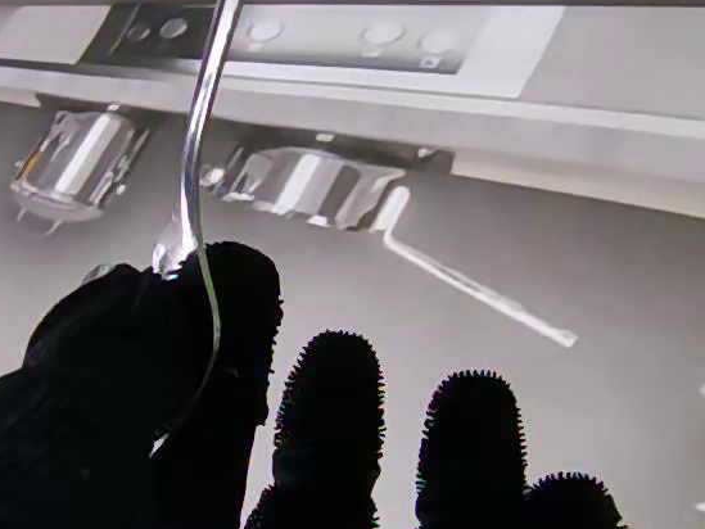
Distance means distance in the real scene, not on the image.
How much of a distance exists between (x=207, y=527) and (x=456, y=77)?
0.33 m

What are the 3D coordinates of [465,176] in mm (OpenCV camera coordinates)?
(54, -43, 362)

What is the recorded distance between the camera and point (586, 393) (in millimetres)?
291

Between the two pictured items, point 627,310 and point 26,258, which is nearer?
point 627,310

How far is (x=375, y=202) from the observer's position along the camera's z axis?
378 millimetres

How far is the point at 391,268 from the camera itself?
0.36m

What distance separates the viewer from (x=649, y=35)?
1.163 feet

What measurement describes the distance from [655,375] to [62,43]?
57.5 cm

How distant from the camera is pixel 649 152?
1.074 feet

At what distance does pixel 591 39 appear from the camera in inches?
14.49

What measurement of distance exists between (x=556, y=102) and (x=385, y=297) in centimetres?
12.4

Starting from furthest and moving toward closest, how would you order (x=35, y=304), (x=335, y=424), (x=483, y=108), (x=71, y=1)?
(x=71, y=1) > (x=35, y=304) > (x=483, y=108) > (x=335, y=424)

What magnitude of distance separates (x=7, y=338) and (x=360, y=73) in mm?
294

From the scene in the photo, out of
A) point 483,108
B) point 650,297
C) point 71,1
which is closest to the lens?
point 650,297

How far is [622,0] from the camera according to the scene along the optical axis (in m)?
0.36

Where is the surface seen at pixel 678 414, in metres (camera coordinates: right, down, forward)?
(0.119, 0.056, 0.274)

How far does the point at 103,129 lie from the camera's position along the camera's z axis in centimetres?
52.6

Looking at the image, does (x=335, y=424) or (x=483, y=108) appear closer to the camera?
(x=335, y=424)

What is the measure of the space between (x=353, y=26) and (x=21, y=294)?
0.29 metres

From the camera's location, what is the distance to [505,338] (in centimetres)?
31.5

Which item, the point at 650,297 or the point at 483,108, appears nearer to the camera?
the point at 650,297

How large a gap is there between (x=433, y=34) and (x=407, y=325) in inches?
7.05

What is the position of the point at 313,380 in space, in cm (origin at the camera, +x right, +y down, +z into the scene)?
(-0.7, 2.1, 12.2)
